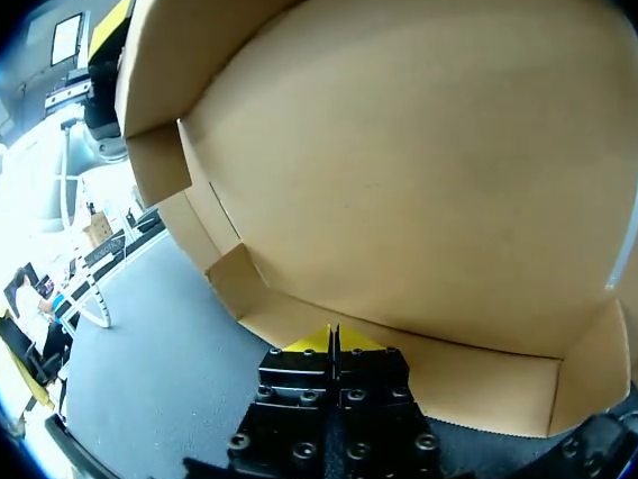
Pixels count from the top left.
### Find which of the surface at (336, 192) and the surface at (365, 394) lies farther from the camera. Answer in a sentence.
From the camera's viewpoint, the farther of the surface at (336, 192) and the surface at (365, 394) is the surface at (336, 192).

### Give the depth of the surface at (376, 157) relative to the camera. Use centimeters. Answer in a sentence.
The surface at (376, 157) appears at a camera distance of 6.5 centimeters.

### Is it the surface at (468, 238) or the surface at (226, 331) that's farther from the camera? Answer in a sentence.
Seen from the camera, of the surface at (468, 238) and the surface at (226, 331) the further one is the surface at (226, 331).

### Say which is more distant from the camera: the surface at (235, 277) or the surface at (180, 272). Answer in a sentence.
Of the surface at (235, 277) and the surface at (180, 272), the camera is farther from the surface at (180, 272).

